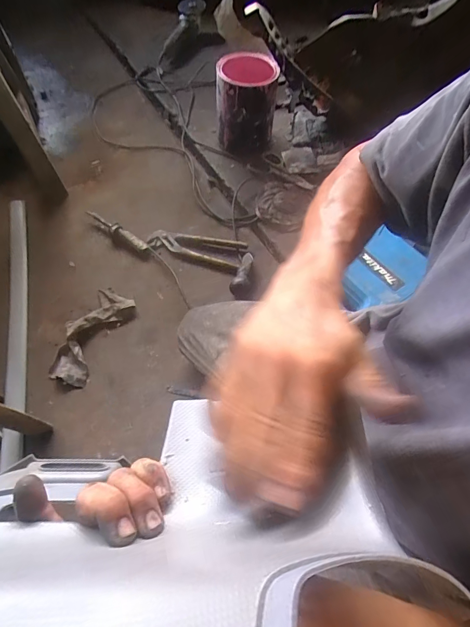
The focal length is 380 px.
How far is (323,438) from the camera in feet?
0.726

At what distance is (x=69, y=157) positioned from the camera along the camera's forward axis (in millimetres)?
1090

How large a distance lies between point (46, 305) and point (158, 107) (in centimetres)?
78.2

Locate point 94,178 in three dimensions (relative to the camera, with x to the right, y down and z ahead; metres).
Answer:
(-0.373, -0.360, 1.015)

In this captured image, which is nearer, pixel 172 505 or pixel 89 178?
pixel 172 505

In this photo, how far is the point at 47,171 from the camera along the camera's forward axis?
946 millimetres

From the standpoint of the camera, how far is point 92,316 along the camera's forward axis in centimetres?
80.3

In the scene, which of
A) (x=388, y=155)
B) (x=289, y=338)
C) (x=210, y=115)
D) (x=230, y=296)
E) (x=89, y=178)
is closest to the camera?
(x=289, y=338)

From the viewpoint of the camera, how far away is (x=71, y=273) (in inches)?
34.17

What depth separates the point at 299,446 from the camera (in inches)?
8.70

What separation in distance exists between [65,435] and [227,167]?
2.547ft

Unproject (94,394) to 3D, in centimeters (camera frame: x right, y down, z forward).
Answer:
(-27.1, 15.7, 74.0)

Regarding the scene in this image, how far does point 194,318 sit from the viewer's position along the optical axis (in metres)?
0.699

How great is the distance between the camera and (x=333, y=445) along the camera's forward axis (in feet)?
0.729

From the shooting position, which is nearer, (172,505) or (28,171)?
(172,505)

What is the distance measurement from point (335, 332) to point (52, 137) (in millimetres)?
1185

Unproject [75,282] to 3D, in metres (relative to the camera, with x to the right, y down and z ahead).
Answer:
(-0.358, -0.070, 0.855)

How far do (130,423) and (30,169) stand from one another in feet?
2.174

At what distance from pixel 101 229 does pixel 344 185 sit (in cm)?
71.7

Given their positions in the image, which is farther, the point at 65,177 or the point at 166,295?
the point at 65,177

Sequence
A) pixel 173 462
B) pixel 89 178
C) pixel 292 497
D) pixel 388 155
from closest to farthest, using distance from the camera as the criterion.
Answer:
pixel 292 497 < pixel 173 462 < pixel 388 155 < pixel 89 178

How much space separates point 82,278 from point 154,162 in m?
0.425

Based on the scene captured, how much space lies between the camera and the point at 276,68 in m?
0.939
